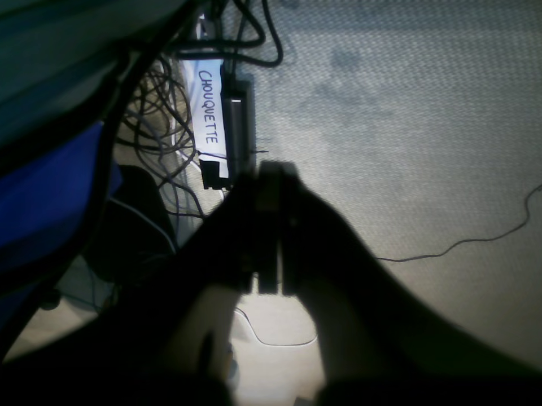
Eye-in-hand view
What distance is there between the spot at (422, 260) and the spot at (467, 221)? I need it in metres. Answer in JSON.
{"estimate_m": 0.129}
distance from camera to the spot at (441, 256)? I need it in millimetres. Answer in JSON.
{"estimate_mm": 685}
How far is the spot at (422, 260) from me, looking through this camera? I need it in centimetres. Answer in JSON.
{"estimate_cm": 69.6}
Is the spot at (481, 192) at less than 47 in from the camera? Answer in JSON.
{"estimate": true}
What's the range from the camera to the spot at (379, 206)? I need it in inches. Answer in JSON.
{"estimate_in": 24.2}
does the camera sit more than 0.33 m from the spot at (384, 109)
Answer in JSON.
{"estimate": true}
